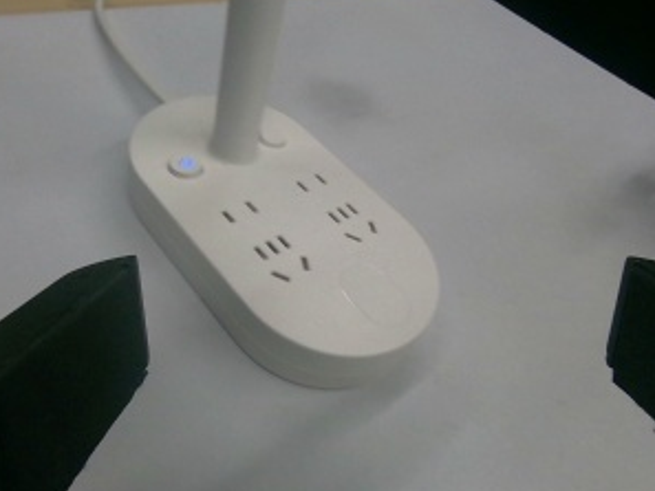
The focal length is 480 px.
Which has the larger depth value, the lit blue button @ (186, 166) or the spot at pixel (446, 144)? spot at pixel (446, 144)
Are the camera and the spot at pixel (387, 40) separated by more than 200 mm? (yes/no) yes
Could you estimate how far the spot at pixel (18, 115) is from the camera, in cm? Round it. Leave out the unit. 26
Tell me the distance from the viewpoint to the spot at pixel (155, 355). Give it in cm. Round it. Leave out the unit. 20
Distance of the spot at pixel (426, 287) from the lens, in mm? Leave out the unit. 217
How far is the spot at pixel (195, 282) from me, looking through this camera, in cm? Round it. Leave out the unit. 21
